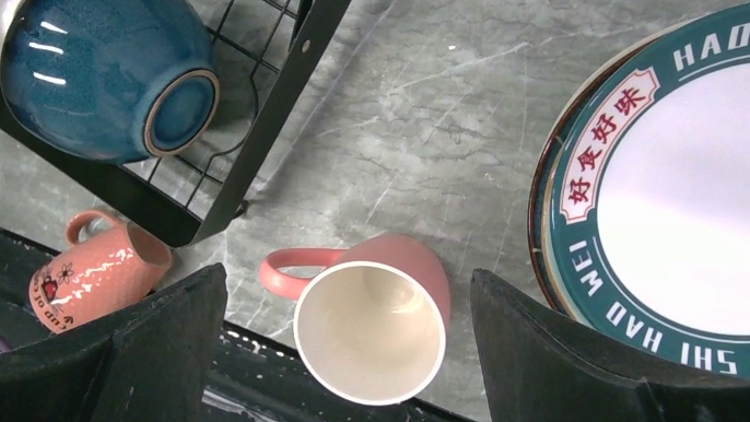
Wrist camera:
### Determine which of the dark blue bowl seen at x=108, y=78 and the smaller mug seen at x=105, y=272 is farther from the gripper's fingertips and name it.
smaller mug

### with the dark blue bowl seen at x=108, y=78 as reference, is the pink mug seen at x=373, y=309 up or down in the image
down

### In this frame, does nudging the pink mug seen at x=373, y=309 right put more distance between it and the gripper? (yes/no)
Yes

